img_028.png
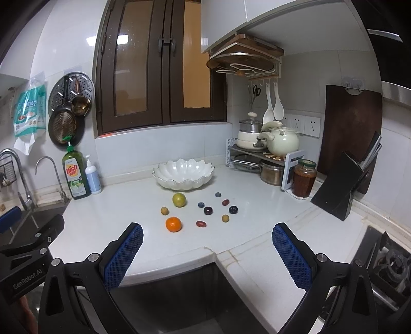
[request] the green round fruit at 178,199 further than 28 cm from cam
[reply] Yes
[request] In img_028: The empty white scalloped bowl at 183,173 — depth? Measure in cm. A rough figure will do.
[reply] 82 cm
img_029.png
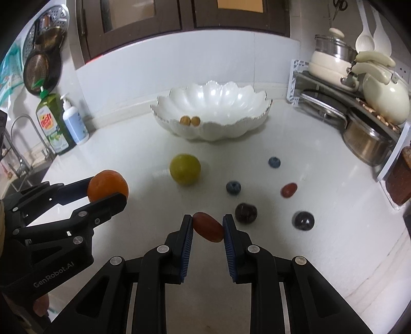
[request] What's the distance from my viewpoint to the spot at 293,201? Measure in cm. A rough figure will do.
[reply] 22 cm
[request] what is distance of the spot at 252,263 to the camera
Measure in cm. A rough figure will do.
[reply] 7 cm
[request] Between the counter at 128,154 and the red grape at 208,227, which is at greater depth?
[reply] The counter
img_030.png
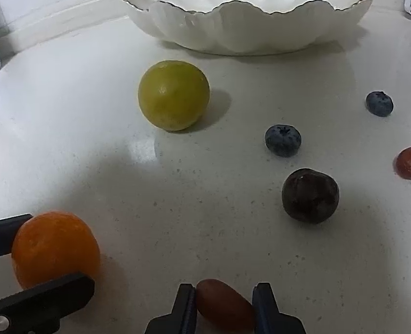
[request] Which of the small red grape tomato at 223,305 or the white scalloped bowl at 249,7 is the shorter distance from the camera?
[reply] The small red grape tomato
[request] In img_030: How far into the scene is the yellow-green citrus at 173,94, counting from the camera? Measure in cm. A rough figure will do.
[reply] 18 cm
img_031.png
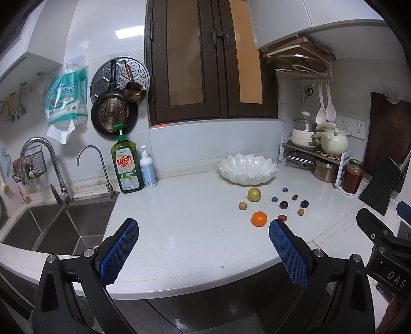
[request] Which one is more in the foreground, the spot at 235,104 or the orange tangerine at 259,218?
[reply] The orange tangerine at 259,218
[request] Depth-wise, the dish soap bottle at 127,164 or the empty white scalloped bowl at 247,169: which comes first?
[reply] The dish soap bottle
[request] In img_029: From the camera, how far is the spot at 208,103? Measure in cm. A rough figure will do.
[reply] 44 cm
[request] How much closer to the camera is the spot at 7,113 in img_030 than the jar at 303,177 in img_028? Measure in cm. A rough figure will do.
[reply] 26 cm
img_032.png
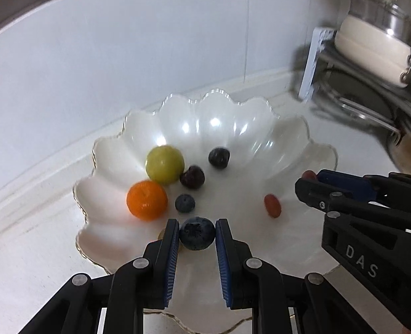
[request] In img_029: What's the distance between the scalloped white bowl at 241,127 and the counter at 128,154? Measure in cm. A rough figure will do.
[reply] 25 cm
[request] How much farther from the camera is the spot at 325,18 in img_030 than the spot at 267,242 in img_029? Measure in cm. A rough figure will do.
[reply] 3 cm
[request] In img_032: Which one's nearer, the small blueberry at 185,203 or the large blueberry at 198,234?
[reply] The large blueberry
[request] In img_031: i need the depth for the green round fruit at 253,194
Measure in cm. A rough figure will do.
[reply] 53 cm
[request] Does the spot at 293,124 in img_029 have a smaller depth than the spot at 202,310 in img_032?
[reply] No
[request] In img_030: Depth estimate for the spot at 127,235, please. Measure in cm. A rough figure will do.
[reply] 16 cm
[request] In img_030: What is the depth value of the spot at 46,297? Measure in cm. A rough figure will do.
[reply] 9 cm
